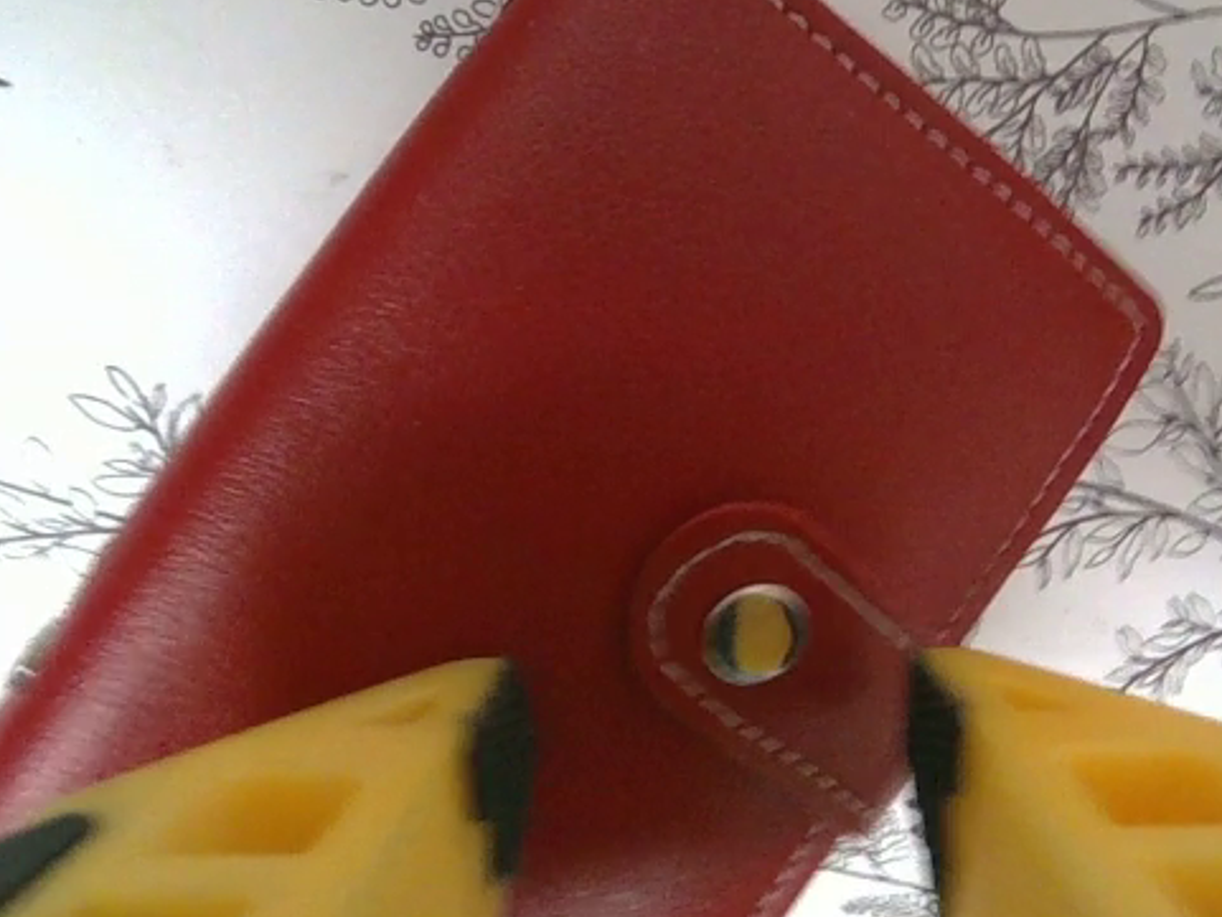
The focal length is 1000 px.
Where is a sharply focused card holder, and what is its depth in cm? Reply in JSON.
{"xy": [687, 318], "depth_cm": 9.2}
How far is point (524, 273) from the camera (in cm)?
8.8
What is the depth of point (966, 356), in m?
0.099
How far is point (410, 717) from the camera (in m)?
0.077
